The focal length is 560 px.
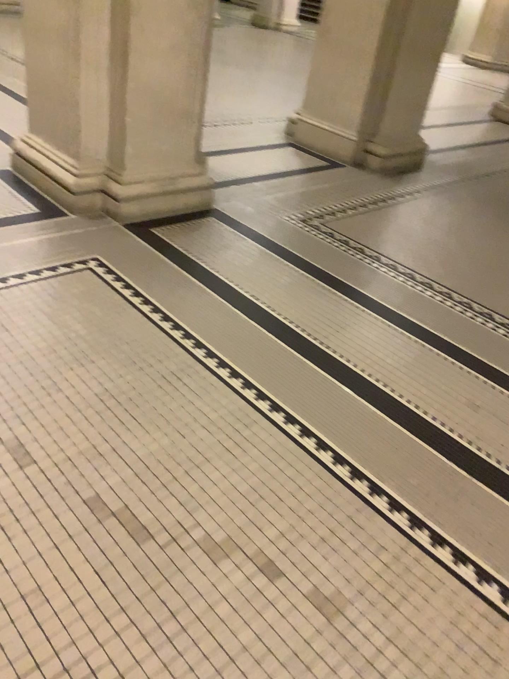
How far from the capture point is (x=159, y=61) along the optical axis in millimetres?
3061

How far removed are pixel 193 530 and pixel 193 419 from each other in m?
0.47

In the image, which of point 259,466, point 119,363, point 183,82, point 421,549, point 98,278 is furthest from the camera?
point 183,82

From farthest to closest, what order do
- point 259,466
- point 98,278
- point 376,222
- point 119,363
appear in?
1. point 376,222
2. point 98,278
3. point 119,363
4. point 259,466

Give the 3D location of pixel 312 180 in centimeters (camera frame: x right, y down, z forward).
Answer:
(48, -123, 456)

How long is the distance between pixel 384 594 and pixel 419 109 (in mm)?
4412

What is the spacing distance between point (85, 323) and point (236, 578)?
1.32 m

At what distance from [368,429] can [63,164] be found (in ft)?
8.05

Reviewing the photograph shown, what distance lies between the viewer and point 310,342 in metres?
2.56

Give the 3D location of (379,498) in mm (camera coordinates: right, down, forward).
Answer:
(412, 546, 1850)

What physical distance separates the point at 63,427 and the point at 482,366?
183cm

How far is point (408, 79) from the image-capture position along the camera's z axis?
473 cm

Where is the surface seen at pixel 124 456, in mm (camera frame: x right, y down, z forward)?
(-420, 404, 1835)

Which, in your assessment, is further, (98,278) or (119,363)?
(98,278)

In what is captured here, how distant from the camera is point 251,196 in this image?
4027mm

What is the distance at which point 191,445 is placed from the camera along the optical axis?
1921mm

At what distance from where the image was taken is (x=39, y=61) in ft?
10.8

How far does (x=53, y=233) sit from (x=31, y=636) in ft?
7.32

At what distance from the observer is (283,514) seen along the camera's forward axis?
1742mm

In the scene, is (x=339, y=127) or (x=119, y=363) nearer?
(x=119, y=363)

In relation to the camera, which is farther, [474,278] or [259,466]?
[474,278]

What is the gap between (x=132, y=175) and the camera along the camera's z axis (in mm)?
3291

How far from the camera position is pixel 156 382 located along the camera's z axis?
2.17 m
